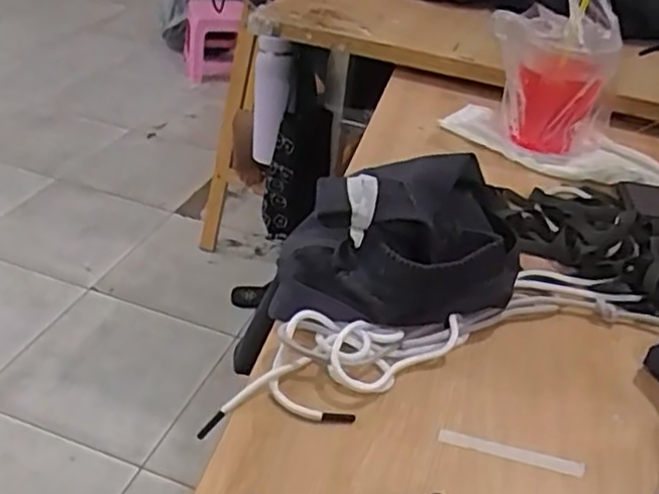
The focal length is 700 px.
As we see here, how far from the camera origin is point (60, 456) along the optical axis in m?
1.353

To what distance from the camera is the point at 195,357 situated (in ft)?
5.326

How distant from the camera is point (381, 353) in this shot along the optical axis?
54.4 centimetres

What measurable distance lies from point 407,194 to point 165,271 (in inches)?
54.85

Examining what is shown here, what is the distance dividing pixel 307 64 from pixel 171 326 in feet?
2.319

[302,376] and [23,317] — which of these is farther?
[23,317]

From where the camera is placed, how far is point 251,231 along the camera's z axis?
6.766ft

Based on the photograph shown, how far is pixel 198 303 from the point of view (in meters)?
1.751

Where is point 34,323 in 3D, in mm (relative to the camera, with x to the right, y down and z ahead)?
(-697, 180, 1653)

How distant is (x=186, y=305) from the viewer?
5.717 ft

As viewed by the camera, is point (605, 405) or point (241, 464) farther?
point (605, 405)

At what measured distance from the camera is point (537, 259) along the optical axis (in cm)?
67.3

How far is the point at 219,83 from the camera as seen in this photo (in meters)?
2.757

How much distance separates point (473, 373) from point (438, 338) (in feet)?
0.134

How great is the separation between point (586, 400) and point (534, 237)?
0.217 m

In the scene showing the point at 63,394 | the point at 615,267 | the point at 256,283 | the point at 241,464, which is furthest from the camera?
the point at 256,283

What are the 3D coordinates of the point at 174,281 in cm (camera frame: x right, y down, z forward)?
(-40.7, 9.1, 183.1)

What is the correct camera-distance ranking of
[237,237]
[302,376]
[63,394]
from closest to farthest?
[302,376]
[63,394]
[237,237]

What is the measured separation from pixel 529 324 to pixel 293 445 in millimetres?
240

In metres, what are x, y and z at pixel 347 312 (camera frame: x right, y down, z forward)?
(0.014, 0.052, 0.555)

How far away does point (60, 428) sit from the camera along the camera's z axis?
4.623 ft

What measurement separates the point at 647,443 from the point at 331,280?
0.263 meters
